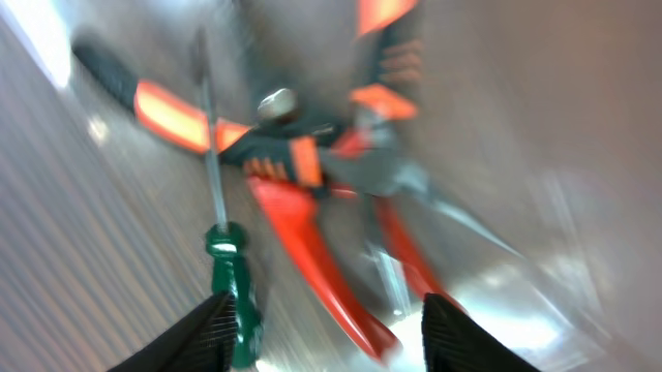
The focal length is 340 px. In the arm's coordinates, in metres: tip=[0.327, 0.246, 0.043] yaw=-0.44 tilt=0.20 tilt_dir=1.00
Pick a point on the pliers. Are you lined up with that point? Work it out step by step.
Pliers: at (286, 158)
Spot straight below the gripper: (325, 252)
Gap right in the image ≈ -0.013 m
Gap up in the image ≈ 0.039 m
Image right, in the arm's axes = (cos(yaw), sin(yaw)) = (cos(-0.44), sin(-0.44)) = (0.905, -0.426)
Image up, in the arm's axes = (-sin(yaw), cos(yaw)) = (0.426, 0.905)
Move = gap right · image right + gap up · image up = -0.013 · (0.905, -0.426) + 0.039 · (0.426, 0.905) = (0.005, 0.041) m
Goal = tip + move = (0.327, 0.246) + (0.005, 0.041) = (0.332, 0.287) m
Length of the move = √(0.005² + 0.041²) = 0.041 m
Lined up (within 0.02 m)? 0.041 ≥ 0.02, so no
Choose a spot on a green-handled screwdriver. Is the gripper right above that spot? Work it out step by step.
Green-handled screwdriver: at (249, 330)
Spot straight below the gripper: (325, 252)
Gap right in the image ≈ -0.031 m
Gap up in the image ≈ -0.035 m
Image right, in the arm's axes = (cos(yaw), sin(yaw)) = (cos(-0.44), sin(-0.44)) = (0.905, -0.426)
Image up, in the arm's axes = (-sin(yaw), cos(yaw)) = (0.426, 0.905)
Move = gap right · image right + gap up · image up = -0.031 · (0.905, -0.426) + (-0.035) · (0.426, 0.905) = (-0.043, -0.018) m
Goal = tip + move = (0.327, 0.246) + (-0.043, -0.018) = (0.284, 0.228) m
Length of the move = √((-0.043)² + (-0.018)²) = 0.047 m
Lined up (within 0.02 m)? 0.047 ≥ 0.02, so no
